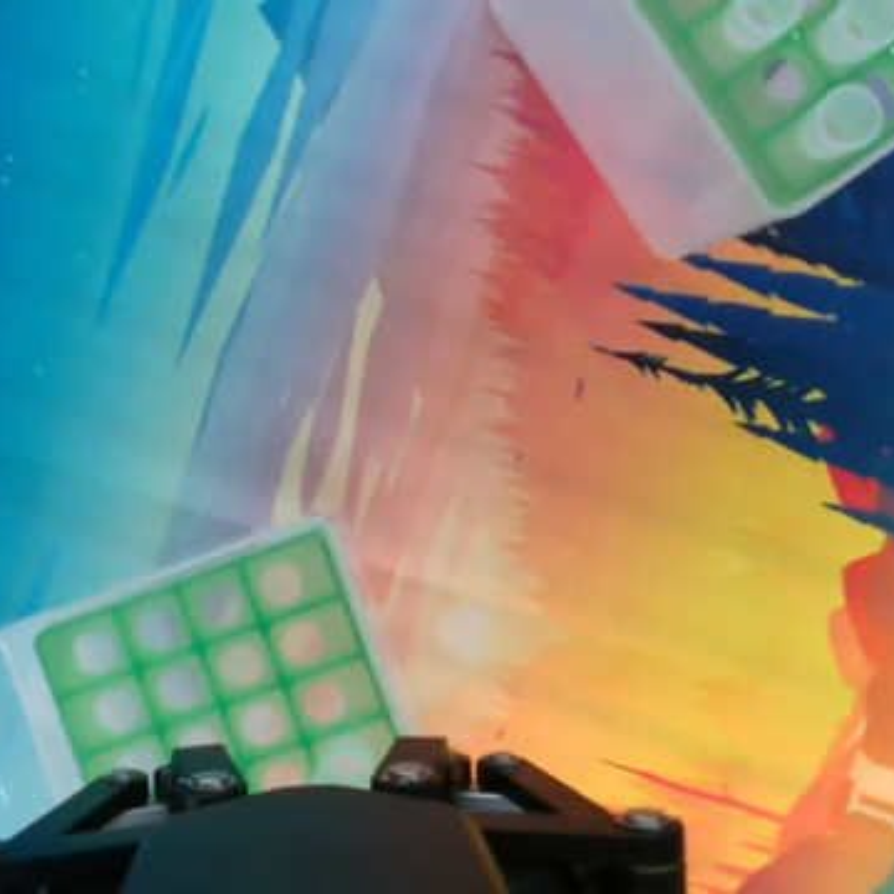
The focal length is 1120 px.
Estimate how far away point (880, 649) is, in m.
0.426
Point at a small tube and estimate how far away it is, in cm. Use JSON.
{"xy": [843, 125], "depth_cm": 27.4}
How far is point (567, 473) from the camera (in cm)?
42.7
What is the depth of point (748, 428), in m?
0.424
